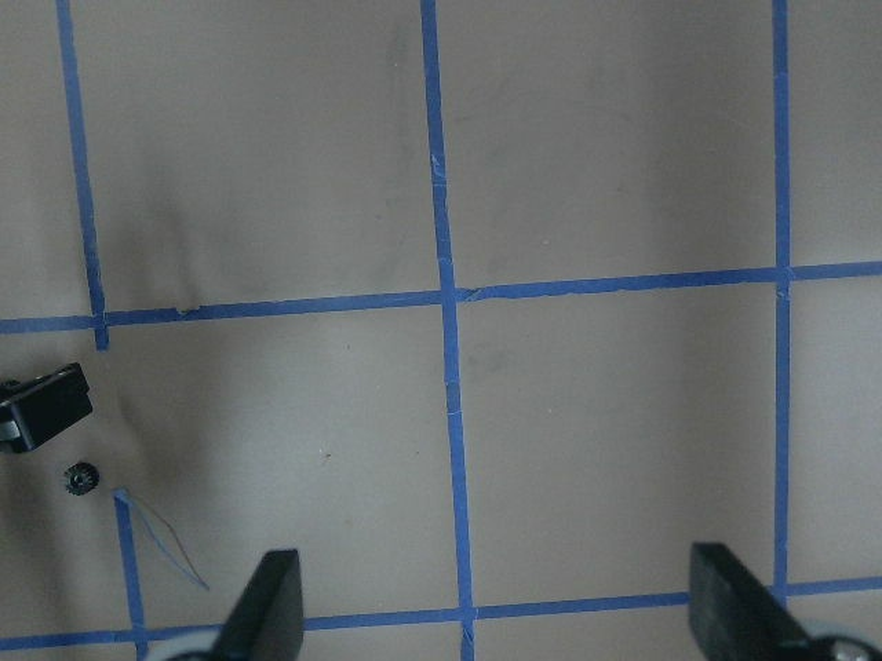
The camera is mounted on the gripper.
Determine the left-right offset of the toothed gear from the fingertips. I need it in inches. A rough figure will do. 11 inches to the left
What's the distance from my viewpoint to the toothed gear? I need it in inches. A rough figure will do. 18 inches
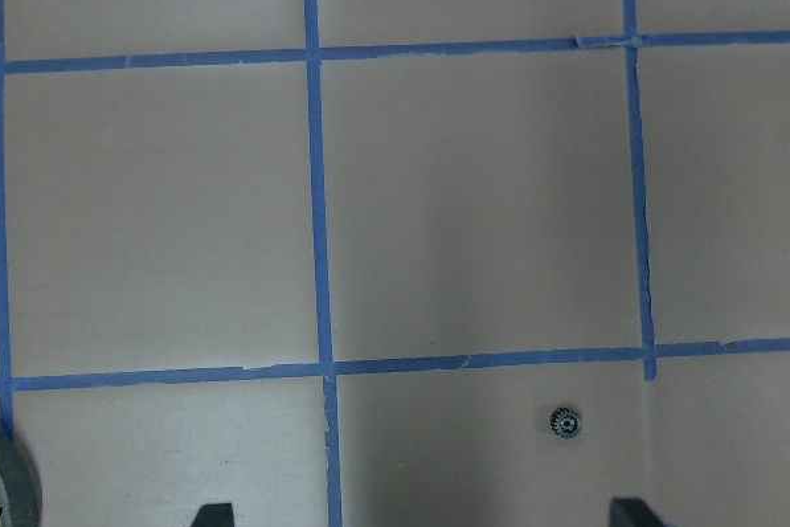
Determine the left-right offset of the toothed gear from the fingertips. I need it in inches. A rough figure will do. 5 inches to the right
What's the distance from my viewpoint to the toothed gear? I need it in inches. A rough figure will do. 18 inches
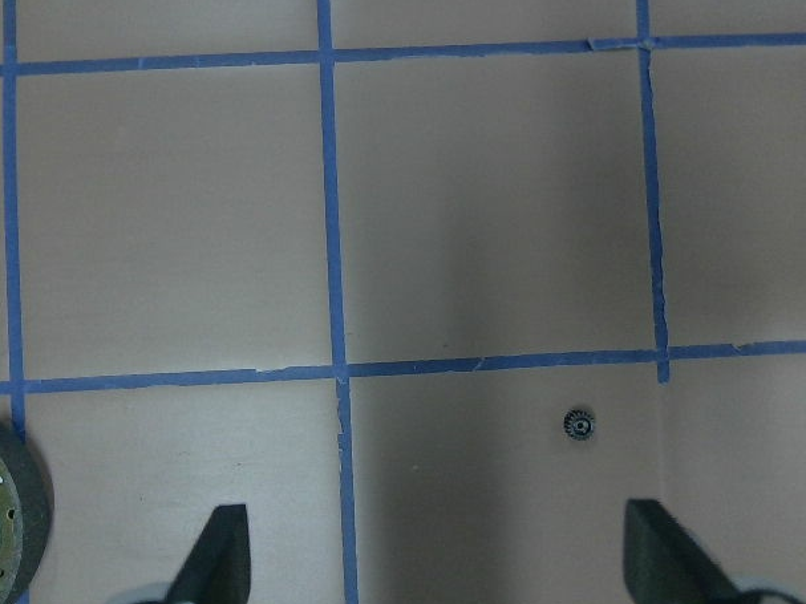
Determine the left-right offset of the toothed gear from the fingertips. I need it in inches. A rough figure will do. 5 inches to the right
What's the distance from my viewpoint to the toothed gear? I need it in inches. A rough figure will do. 18 inches
